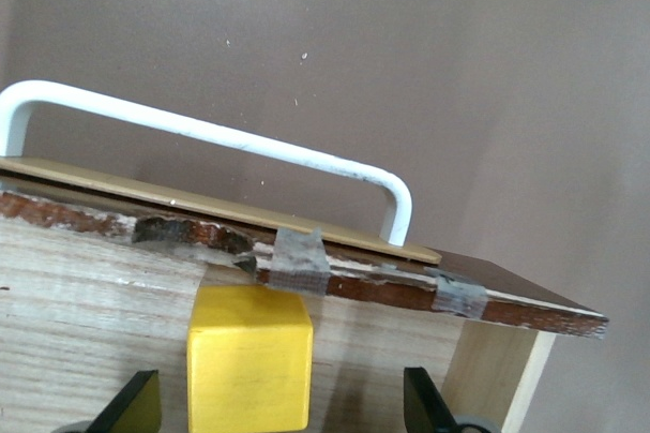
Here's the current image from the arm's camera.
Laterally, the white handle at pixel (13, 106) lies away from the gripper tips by 95 millimeters to the left.
